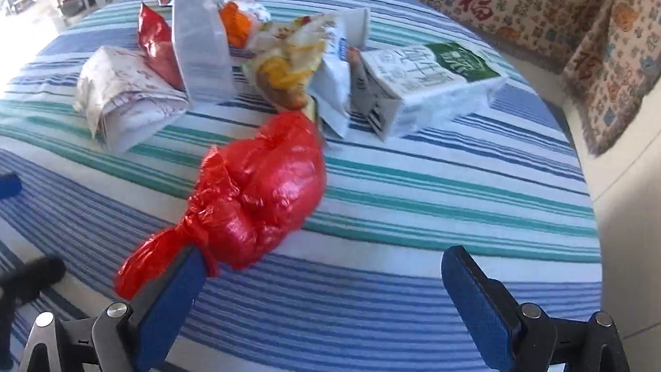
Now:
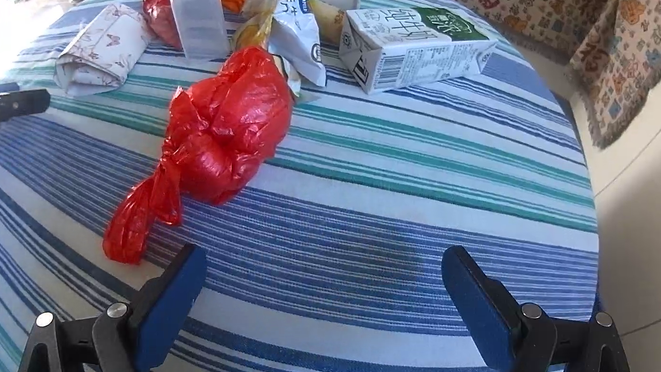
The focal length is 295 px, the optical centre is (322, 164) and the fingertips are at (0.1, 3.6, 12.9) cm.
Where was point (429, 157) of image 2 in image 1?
[448, 209]
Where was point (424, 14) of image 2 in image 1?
[437, 52]
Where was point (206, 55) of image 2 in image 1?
[212, 97]
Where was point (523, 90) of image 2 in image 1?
[529, 121]
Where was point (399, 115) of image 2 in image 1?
[417, 163]
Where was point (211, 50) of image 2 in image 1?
[215, 90]
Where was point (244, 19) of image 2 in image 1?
[249, 55]
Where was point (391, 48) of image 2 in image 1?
[410, 98]
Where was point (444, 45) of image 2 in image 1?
[459, 88]
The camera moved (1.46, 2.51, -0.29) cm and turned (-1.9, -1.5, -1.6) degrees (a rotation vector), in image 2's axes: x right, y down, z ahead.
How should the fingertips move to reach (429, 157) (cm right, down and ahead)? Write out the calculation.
In image 1: (448, 209)
Lens distortion: too large to triangulate
Depth by eye ≈ 15.2 cm
Right of the camera ≈ 5.8 cm
Down from the camera ≈ -0.4 cm
Offset = (right, down, depth) − fingertips = (5.8, -0.4, 15.2) − (0.1, 3.6, 12.9) = (5.7, -4.0, 2.3) cm
Is that point where the fingertips would close? no
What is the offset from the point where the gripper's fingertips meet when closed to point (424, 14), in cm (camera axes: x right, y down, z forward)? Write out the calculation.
In image 1: (437, 52)
Lens distortion: too large to triangulate
Depth by eye ≈ 18.0 cm
Right of the camera ≈ 7.2 cm
Down from the camera ≈ -10.6 cm
Offset = (right, down, depth) − fingertips = (7.2, -10.6, 18.0) − (0.1, 3.6, 12.9) = (7.1, -14.2, 5.1) cm
Is that point where the fingertips would close? no
